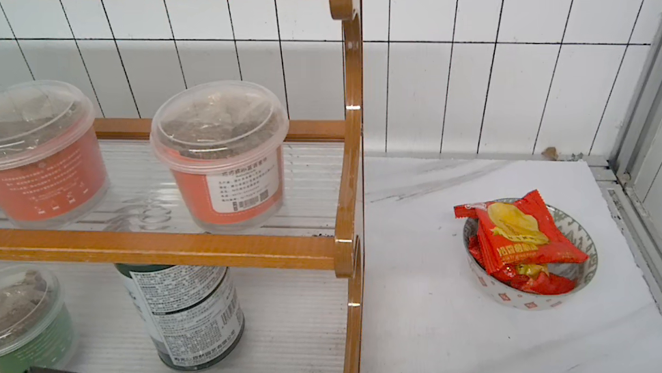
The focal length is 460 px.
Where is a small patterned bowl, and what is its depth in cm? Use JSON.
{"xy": [509, 296], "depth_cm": 39.4}
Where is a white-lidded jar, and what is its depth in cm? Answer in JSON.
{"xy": [222, 125], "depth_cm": 26.5}
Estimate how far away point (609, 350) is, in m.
0.406
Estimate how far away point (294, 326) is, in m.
0.420
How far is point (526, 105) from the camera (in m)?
0.604
